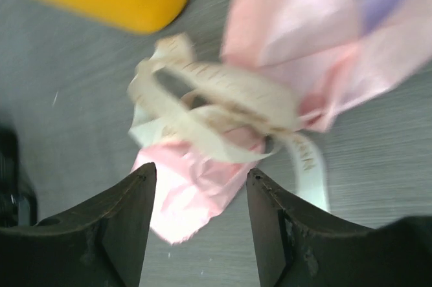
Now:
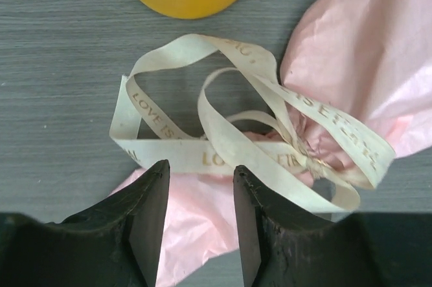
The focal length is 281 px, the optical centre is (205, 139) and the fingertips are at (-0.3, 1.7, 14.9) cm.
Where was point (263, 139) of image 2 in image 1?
[195, 108]
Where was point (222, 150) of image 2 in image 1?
[172, 123]
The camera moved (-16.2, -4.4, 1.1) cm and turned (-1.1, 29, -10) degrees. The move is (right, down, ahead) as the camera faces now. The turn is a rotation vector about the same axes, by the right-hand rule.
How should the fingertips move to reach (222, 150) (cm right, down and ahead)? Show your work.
Same point in image 1: (172, 123)
Lens distortion: small
Without the rotation = (172, 123) rotated by (1.1, -29, 10) degrees = (9, 92)
Parallax in x = 9 - 222 = -213 px
Pixels from centre = 9 - 205 = -196 px
Depth = (focal length × move right - pixels from centre × move ahead) / parallax = (281 × (-16.2) - (-196) × 1.1) / (-213) = (-4552.2 - (-215.6)) / (-213) = -4336.6 / (-213) = 20.4 cm
Right of the camera = (x - centre x) × depth / focal length = (222 - 205) × 20.4 / 281 = 1.2 cm
Down from the camera = (y - centre y) × depth / focal length = (150 - 139) × 20.4 / 281 = 0.8 cm
From the fingertips = (right, down, depth) - fingertips = (1.2, 0.8, 20.4) - (-0.3, 1.7, 14.9) = (1.5, -0.9, 5.5) cm
Is that point where the fingertips would close? no
